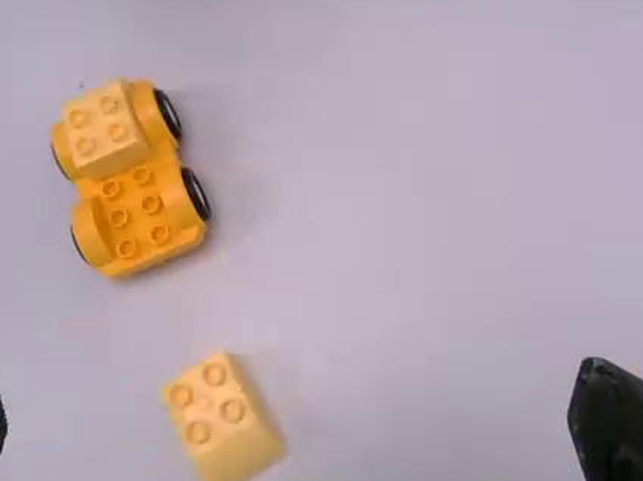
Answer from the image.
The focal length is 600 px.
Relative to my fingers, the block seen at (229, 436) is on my left.
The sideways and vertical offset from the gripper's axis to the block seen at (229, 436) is 0.8 in to the left and 4.7 in down.
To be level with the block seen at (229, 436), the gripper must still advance 3.7 in.
